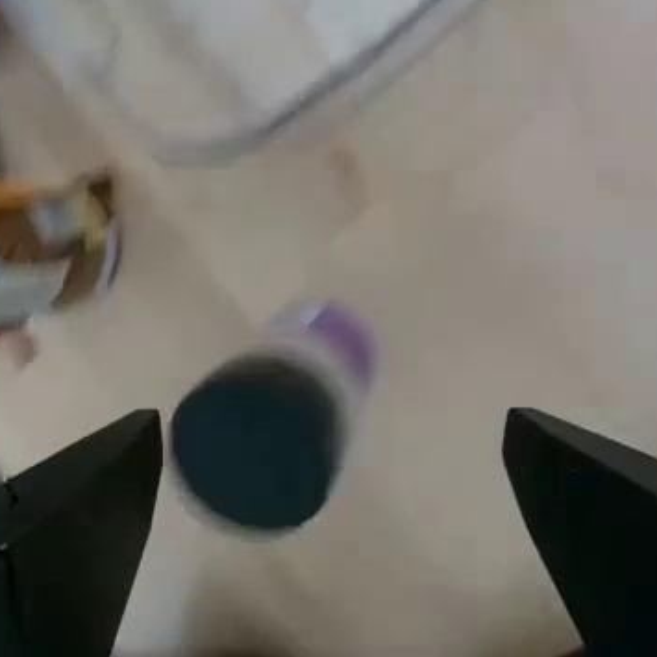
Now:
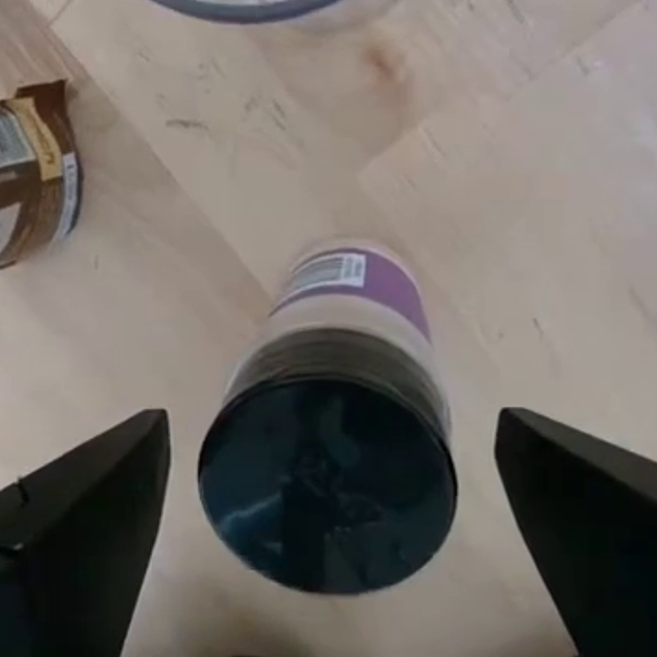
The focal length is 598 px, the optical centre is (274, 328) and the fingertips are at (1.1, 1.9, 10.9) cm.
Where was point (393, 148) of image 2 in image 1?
[351, 224]
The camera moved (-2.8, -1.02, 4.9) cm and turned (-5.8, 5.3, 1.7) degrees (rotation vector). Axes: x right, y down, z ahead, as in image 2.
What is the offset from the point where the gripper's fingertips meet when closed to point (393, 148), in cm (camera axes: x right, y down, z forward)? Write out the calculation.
Match in image 1: (351, 224)
Lens distortion: small
With the camera's turn undone = (351, 224) rotated by (5.8, -5.3, -1.7) degrees = (292, 160)
Disparity in x = 292 − 393 = -101 px
Pixels from centre = 292 − 274 = 18 px
Depth = (focal length × move right − pixels from centre × move ahead) / disparity = (598 × (-2.8) − 18 × 4.9) / (-101) = (-1674.4 − 88.2) / (-101) = -1762.6 / (-101) = 17.5 cm
Right of the camera = (x − centre x) × depth / focal length = (393 − 274) × 17.5 / 598 = 3.5 cm
Down from the camera = (y − centre y) × depth / focal length = (148 − 328) × 17.5 / 598 = -5.3 cm
From the fingertips = (right, down, depth) − fingertips = (3.5, -5.3, 17.5) − (1.1, 1.9, 10.9) = (2.4, -7.2, 6.6) cm
If I closed now, would that point be between the fingertips? no
